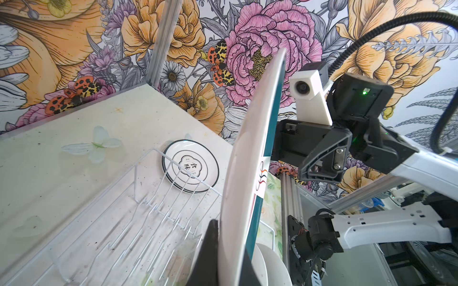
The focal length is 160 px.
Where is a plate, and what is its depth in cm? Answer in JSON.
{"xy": [186, 152], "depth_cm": 51.8}
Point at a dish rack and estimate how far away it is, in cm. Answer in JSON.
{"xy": [131, 240], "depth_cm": 32.0}
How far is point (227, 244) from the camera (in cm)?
6.4
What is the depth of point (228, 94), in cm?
67.0
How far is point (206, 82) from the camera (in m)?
0.671
